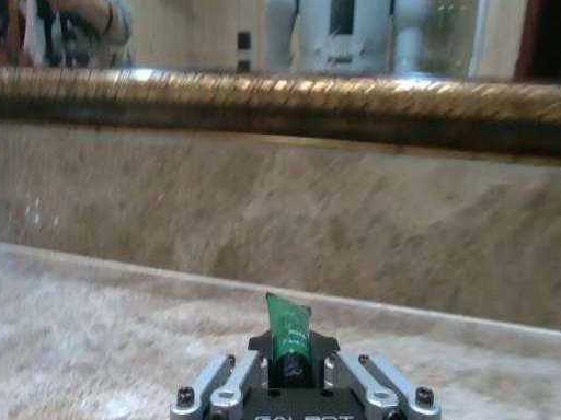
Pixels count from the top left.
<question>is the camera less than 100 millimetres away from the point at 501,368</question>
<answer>no</answer>
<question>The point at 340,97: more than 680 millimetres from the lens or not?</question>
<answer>no</answer>
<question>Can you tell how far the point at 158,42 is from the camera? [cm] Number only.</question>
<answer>207.5</answer>
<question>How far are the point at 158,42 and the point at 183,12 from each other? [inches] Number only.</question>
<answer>9.8</answer>
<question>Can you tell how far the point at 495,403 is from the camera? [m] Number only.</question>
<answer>0.264</answer>
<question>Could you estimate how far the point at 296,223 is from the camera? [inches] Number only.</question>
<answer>15.4</answer>
